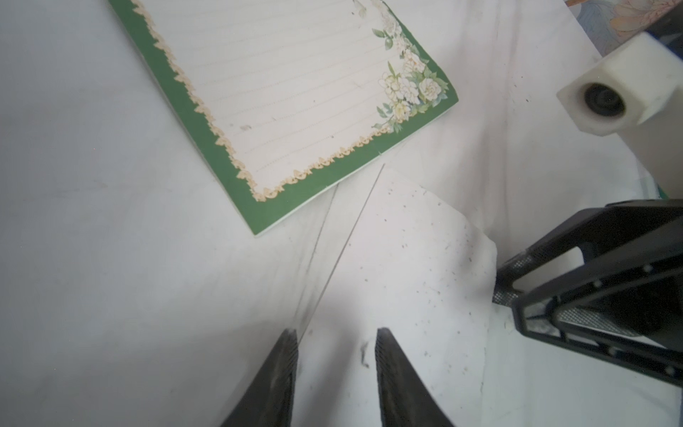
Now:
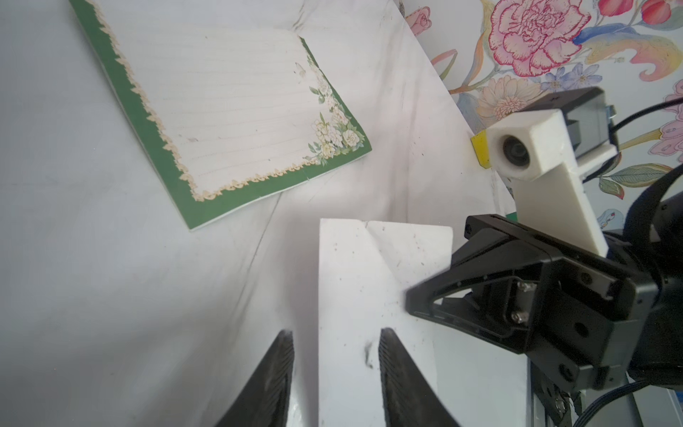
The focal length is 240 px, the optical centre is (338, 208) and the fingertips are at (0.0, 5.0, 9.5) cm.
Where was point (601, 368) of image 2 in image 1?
out of view
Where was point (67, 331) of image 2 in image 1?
[126, 349]
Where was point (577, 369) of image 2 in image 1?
out of view
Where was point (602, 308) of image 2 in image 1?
out of view
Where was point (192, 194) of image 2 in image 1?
[253, 193]
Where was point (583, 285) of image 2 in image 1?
out of view
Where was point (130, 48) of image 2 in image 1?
[166, 28]
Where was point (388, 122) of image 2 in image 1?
[478, 61]
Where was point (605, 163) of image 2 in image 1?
out of view
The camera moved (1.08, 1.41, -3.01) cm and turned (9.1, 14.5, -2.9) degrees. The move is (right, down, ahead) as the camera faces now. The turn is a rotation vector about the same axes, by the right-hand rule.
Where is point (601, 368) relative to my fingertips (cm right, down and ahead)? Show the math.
Match in image 1: out of view, so can't triangulate
Estimated depth ≈ 12.5 cm
Right of the camera ≈ 13.8 cm
Down from the camera ≈ 7.9 cm
From the fingertips = (right, down, depth) − fingertips = (13.8, 7.9, 12.5) − (0.0, 5.0, 9.5) = (13.8, 2.9, 3.0) cm
Would closing now pinch that exact spot? no
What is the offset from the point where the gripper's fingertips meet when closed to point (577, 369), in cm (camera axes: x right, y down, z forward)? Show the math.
Match in image 1: out of view, so can't triangulate
Estimated depth ≈ 12.5 cm
Right of the camera ≈ 12.5 cm
Down from the camera ≈ 7.9 cm
From the fingertips = (right, down, depth) − fingertips = (12.5, 7.9, 12.5) − (0.0, 5.0, 9.5) = (12.5, 2.9, 3.0) cm
Would closing now pinch that exact spot? no
